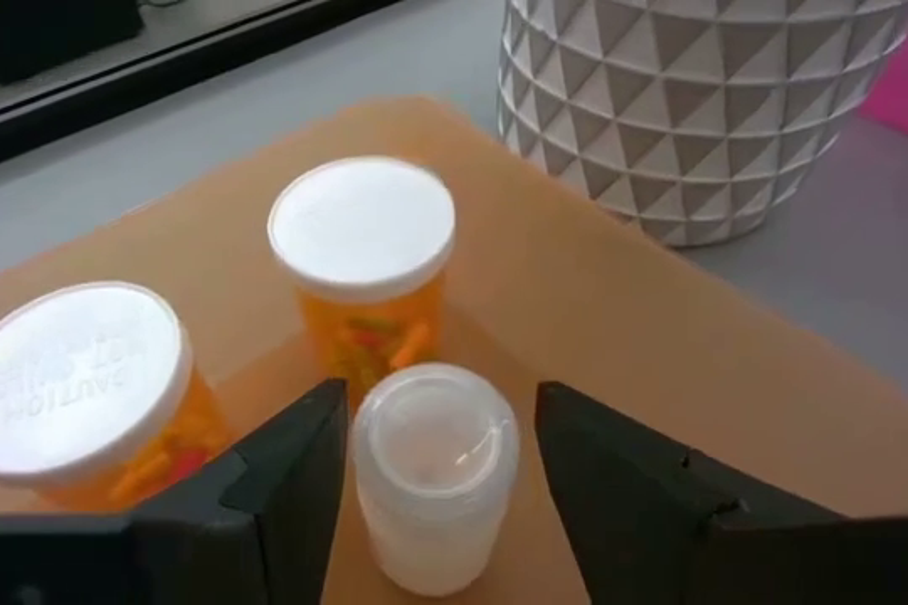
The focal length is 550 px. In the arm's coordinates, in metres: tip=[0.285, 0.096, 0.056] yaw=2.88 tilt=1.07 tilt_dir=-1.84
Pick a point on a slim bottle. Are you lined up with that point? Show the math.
Slim bottle: at (431, 503)
Where the gripper would land if lowered straight down: (445, 402)
Offset right in the image ~ -0.004 m
Offset up in the image ~ -0.021 m
Image right, in the arm's axes = (cos(yaw), sin(yaw)) = (cos(2.88), sin(2.88)) = (-0.966, 0.259)
Image up, in the arm's axes = (-sin(yaw), cos(yaw)) = (-0.259, -0.966)
Move = offset right * image right + offset up * image up = -0.004 * (-0.966, 0.259) + (-0.021) * (-0.259, -0.966) = (0.009, 0.019) m
Target = tip + move = (0.285, 0.096) + (0.009, 0.019) = (0.294, 0.115) m
Length of the move = sqrt(0.009**2 + 0.019**2) = 0.021 m
Lined up (within 0.02 m)? 0.021 >= 0.02, so no
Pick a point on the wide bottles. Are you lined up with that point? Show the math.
Wide bottles: at (66, 378)
Where the gripper would land if lowered straight down: (445, 402)
Offset right in the image ~ -0.075 m
Offset up in the image ~ 0.001 m
Image right, in the arm's axes = (cos(yaw), sin(yaw)) = (cos(2.88), sin(2.88)) = (-0.966, 0.259)
Image up, in the arm's axes = (-sin(yaw), cos(yaw)) = (-0.259, -0.966)
Move = offset right * image right + offset up * image up = -0.075 * (-0.966, 0.259) + 0.001 * (-0.259, -0.966) = (0.072, -0.020) m
Target = tip + move = (0.285, 0.096) + (0.072, -0.020) = (0.357, 0.076) m
Length of the move = sqrt(0.072**2 + (-0.020)**2) = 0.075 m
Lined up (within 0.02 m)? 0.075 >= 0.02, so no
